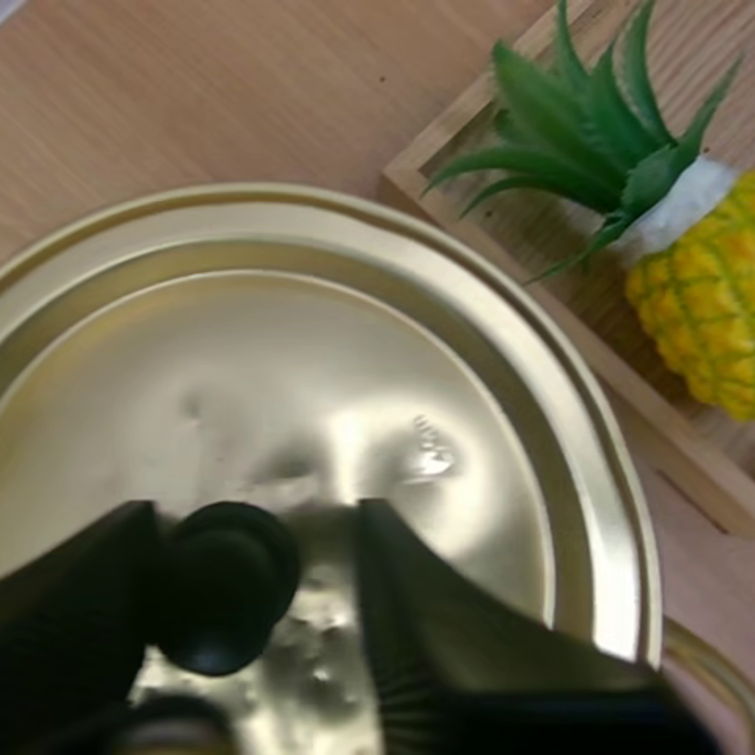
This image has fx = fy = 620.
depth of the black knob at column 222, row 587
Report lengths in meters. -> 0.101 m
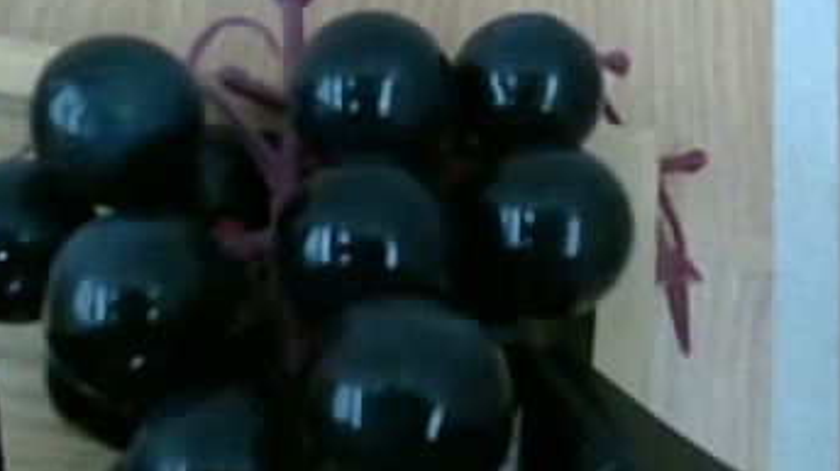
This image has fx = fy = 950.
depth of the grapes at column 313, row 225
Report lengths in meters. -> 0.096 m
